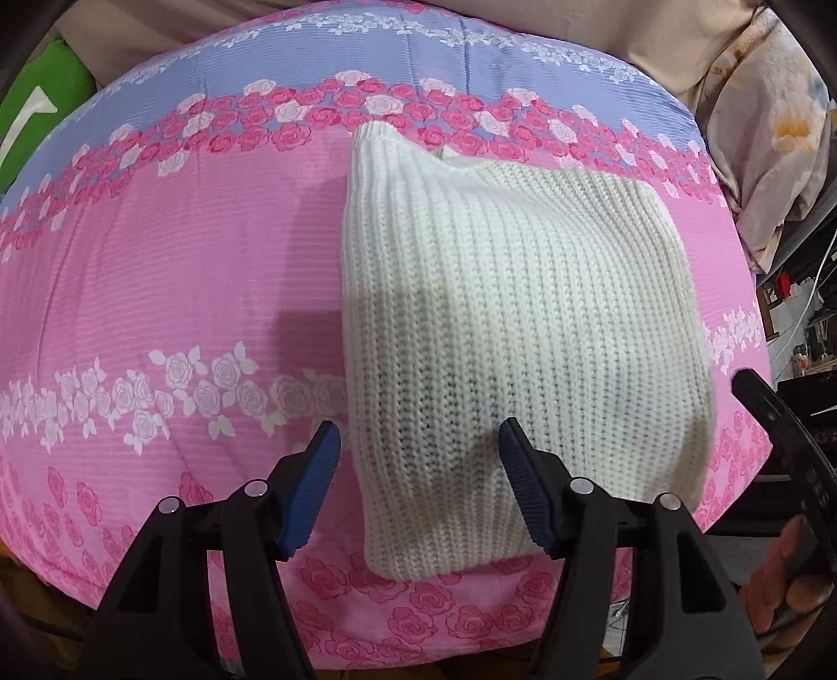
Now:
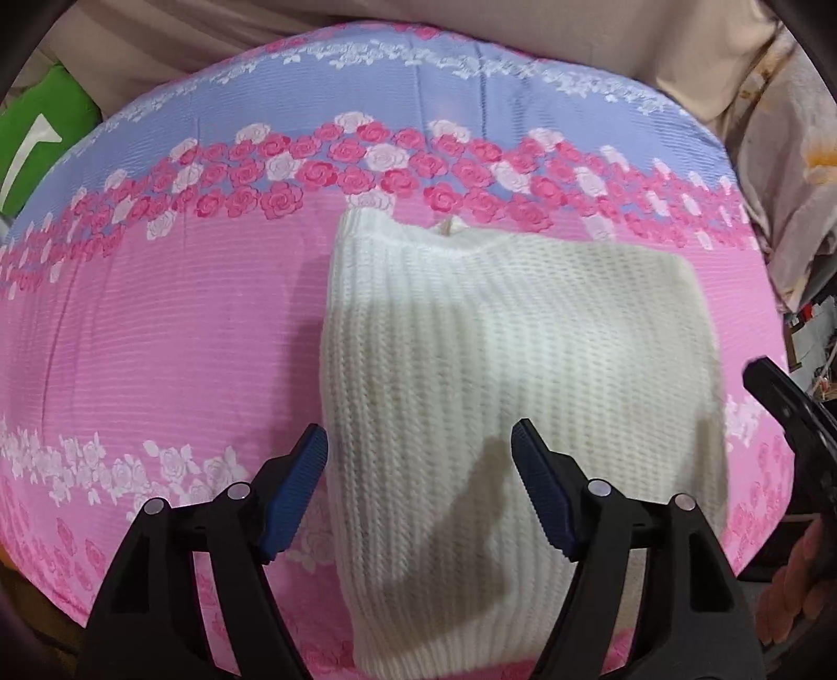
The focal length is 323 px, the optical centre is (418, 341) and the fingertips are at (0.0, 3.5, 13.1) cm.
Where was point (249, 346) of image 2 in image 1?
[264, 251]
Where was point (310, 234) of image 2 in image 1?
[319, 160]
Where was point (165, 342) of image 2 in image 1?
[179, 256]
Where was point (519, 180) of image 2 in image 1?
[499, 126]
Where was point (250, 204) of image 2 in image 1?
[262, 140]
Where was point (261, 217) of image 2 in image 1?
[273, 149]
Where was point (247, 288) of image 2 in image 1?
[262, 204]
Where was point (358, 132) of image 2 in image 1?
[357, 85]
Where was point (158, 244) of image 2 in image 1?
[171, 178]
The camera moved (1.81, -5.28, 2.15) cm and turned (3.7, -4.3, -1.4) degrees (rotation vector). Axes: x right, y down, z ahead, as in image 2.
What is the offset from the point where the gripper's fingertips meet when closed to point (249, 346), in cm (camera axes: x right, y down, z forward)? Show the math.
Same point in image 1: (264, 251)
Lens distortion: too large to triangulate
Estimated depth: about 18.1 cm
Right of the camera: about -10.5 cm
Down from the camera: about 0.3 cm
From the fingertips = (right, down, depth) - fingertips = (-10.5, 0.3, 18.1) - (0.0, 3.5, 13.1) = (-10.5, -3.2, 5.0) cm
Would the fingertips close on that exact spot? no
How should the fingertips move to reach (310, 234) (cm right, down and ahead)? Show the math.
Same point in image 1: (319, 160)
Lens distortion: too large to triangulate
Estimated depth: about 21.0 cm
Right of the camera: about -7.6 cm
Down from the camera: about -7.6 cm
From the fingertips = (right, down, depth) - fingertips = (-7.6, -7.6, 21.0) - (0.0, 3.5, 13.1) = (-7.6, -11.1, 7.9) cm
Would the fingertips close on that exact spot? no
